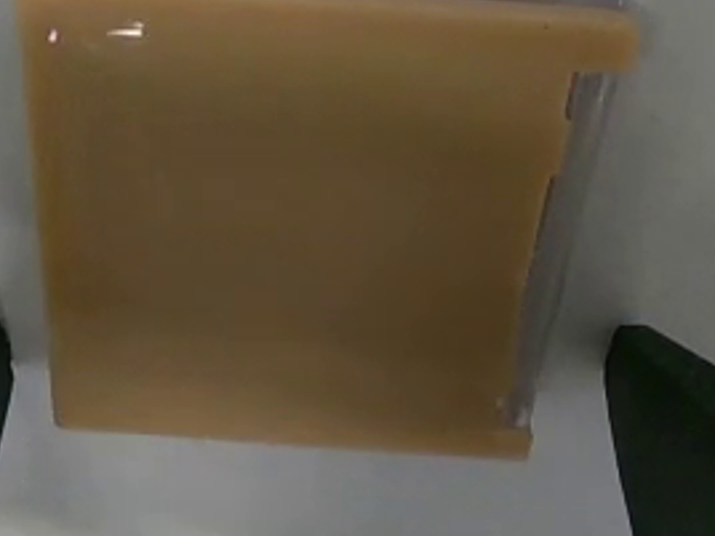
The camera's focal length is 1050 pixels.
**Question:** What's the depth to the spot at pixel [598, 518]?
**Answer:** 17.2 centimetres

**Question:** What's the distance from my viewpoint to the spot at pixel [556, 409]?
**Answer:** 15.7 centimetres

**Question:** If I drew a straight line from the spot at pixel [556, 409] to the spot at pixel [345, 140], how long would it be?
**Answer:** 6.0 centimetres

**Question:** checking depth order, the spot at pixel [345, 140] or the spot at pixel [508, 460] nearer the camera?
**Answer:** the spot at pixel [345, 140]

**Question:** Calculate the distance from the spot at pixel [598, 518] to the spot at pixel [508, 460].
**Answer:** 2.7 centimetres

